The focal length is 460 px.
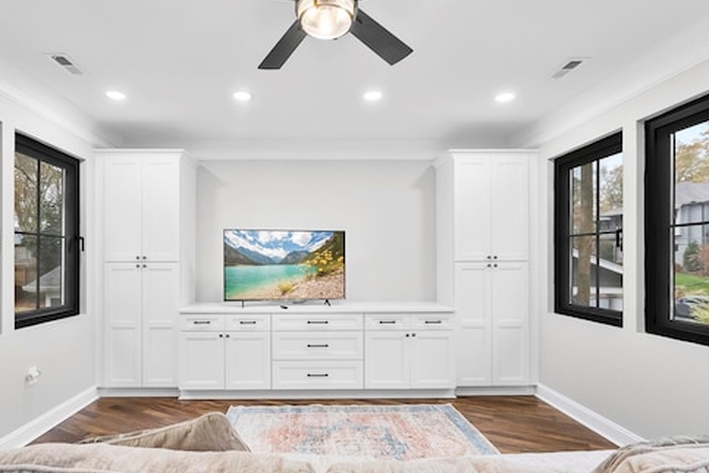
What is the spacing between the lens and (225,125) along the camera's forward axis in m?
4.03

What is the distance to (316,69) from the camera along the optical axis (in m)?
2.96

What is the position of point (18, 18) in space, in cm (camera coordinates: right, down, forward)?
(-169, -109, 221)

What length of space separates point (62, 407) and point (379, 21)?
3.53 meters

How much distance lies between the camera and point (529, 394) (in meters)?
4.27

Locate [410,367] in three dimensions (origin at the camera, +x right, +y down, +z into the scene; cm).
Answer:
(48, 117, 408)

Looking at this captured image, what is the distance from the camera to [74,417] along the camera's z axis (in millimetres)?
3380

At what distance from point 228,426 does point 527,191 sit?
3.85m

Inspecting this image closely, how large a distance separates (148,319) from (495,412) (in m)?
3.05

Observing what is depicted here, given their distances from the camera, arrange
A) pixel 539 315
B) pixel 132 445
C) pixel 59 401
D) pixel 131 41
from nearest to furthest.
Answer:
1. pixel 132 445
2. pixel 131 41
3. pixel 59 401
4. pixel 539 315

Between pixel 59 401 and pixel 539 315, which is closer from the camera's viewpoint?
pixel 59 401

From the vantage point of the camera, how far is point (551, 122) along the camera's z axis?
13.4ft

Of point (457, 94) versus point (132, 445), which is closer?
point (132, 445)

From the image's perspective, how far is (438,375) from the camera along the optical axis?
410 cm

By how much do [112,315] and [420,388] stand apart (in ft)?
9.24

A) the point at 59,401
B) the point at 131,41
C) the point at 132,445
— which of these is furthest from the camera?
the point at 59,401

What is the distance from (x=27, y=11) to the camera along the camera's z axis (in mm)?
2147

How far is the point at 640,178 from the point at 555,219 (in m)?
1.08

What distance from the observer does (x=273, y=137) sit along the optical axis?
450 centimetres

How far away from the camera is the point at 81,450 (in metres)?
0.78

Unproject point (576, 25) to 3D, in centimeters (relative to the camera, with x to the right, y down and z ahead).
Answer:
(113, -108, 255)

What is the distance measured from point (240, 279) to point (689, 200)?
3.40 m

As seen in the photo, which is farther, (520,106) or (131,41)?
(520,106)
